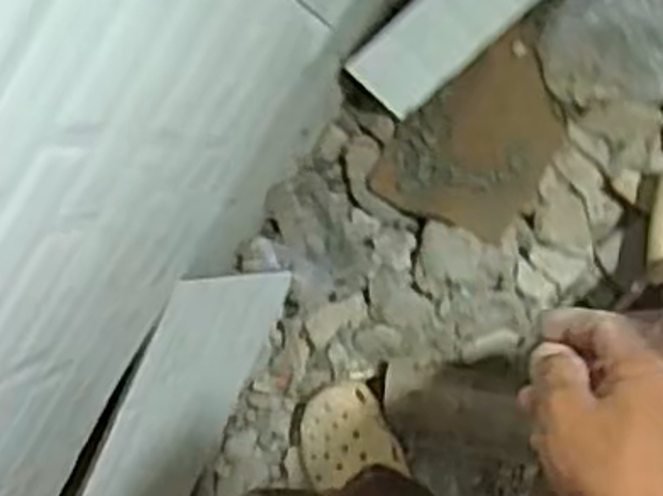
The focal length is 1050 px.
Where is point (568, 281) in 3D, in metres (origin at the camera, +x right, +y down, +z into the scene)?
(0.280, 0.040, 1.226)

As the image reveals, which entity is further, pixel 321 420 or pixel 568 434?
pixel 321 420

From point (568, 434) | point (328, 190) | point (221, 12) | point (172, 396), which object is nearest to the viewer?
point (568, 434)

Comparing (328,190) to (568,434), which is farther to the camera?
(328,190)

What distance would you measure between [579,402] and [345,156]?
2.637 ft

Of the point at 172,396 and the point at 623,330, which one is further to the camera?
the point at 172,396

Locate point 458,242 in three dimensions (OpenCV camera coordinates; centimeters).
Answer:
(14.6, -0.6, 120.1)

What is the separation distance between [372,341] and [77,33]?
0.863 metres

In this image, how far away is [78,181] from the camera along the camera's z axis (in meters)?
0.522

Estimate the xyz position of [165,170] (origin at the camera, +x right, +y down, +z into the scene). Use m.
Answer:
(-0.102, -0.048, 0.652)

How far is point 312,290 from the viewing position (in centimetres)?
126.6

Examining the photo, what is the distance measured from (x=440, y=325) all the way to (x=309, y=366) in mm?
169

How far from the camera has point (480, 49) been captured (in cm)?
118.9

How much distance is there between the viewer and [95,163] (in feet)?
1.735

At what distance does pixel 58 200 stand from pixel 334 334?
2.535 feet

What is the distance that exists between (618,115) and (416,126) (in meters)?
0.237

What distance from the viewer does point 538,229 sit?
4.019 ft

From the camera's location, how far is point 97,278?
25.45 inches

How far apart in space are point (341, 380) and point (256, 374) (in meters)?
0.106

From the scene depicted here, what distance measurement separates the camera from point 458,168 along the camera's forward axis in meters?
1.209

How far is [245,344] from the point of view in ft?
4.037

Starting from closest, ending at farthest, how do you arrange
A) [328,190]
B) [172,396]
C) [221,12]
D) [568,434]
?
[568,434] < [221,12] < [172,396] < [328,190]

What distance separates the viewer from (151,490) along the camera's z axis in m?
1.221
